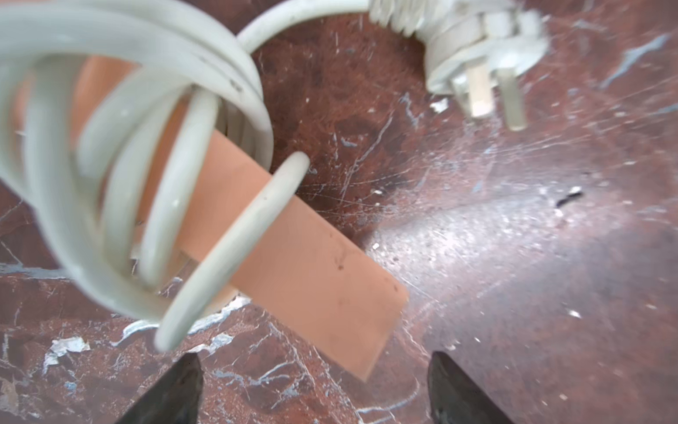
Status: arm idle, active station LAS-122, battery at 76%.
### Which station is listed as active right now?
LAS-122

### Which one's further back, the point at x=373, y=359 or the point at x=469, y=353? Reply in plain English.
For the point at x=373, y=359 versus the point at x=469, y=353, the deeper object is the point at x=469, y=353.

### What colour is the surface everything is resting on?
Dark reddish brown

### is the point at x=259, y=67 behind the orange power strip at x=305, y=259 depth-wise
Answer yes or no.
yes

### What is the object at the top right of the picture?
A power plug

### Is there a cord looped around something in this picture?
Yes, a cord is looped around a long flat object.

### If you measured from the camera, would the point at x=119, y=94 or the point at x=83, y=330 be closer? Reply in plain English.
Looking at the point at x=119, y=94 and the point at x=83, y=330, what sits nearer the lens is the point at x=119, y=94.

